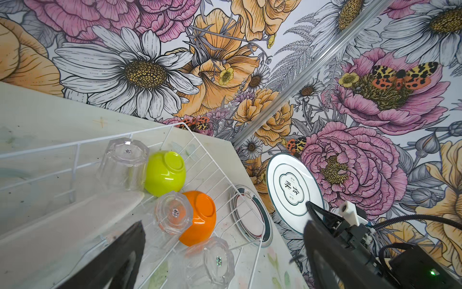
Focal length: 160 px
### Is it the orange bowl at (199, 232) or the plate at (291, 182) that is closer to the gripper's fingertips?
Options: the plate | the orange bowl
the orange bowl

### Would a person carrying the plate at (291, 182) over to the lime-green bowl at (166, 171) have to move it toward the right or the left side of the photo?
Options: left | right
left

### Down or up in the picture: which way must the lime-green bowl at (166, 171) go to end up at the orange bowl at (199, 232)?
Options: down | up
down

